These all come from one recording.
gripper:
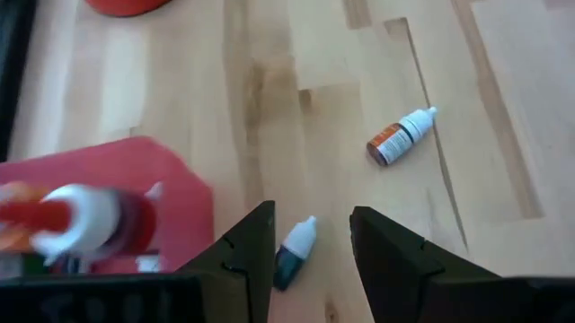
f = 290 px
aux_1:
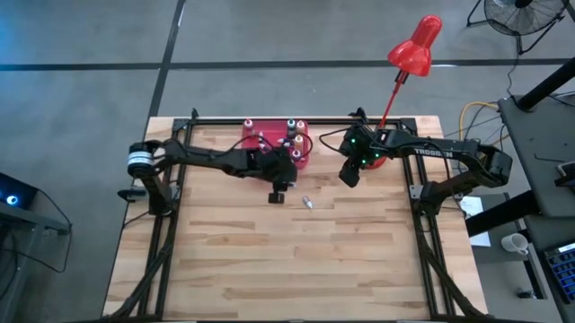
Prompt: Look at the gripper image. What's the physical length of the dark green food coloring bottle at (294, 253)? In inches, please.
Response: 1.9 inches.

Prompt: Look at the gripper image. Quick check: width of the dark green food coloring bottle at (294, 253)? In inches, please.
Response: 0.7 inches.

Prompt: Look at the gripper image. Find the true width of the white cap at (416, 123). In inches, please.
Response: 0.5 inches.

